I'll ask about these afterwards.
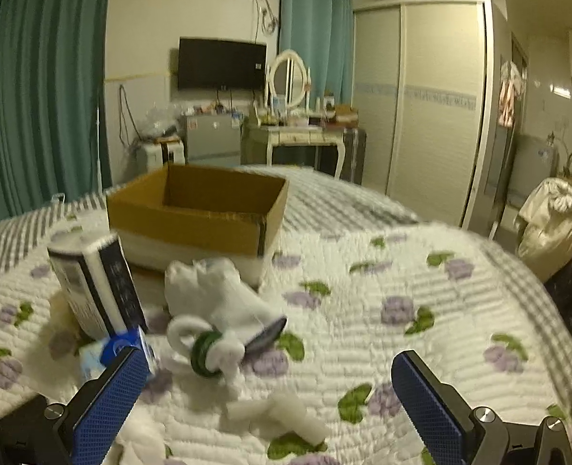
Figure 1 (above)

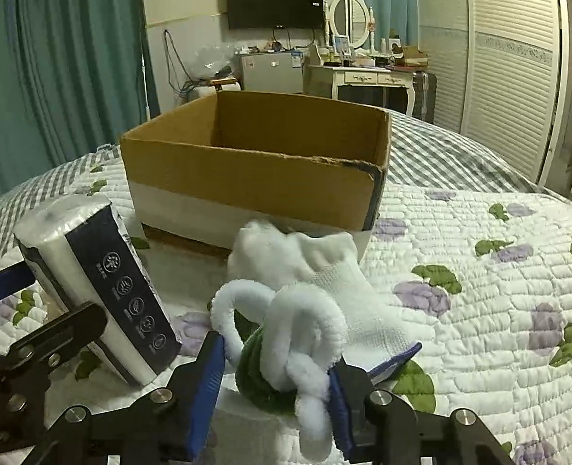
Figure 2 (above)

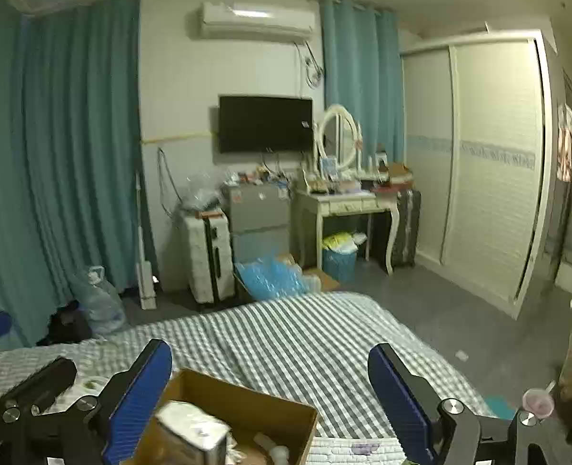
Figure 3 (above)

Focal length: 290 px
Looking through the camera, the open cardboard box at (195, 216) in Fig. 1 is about 32cm away.
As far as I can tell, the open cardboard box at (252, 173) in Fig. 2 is 19cm from the camera.
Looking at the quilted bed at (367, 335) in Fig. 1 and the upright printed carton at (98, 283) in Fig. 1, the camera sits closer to the upright printed carton.
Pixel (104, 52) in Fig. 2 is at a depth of 144cm.
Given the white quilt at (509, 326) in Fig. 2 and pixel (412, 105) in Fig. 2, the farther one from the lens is pixel (412, 105) in Fig. 2.
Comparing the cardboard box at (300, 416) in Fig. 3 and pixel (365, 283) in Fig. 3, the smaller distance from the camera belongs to the cardboard box at (300, 416) in Fig. 3.
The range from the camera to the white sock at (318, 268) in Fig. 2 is 17cm.
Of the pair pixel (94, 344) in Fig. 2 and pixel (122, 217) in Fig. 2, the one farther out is pixel (122, 217) in Fig. 2.
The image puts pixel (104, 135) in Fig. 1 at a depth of 177cm.
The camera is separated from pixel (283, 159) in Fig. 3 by 222cm.
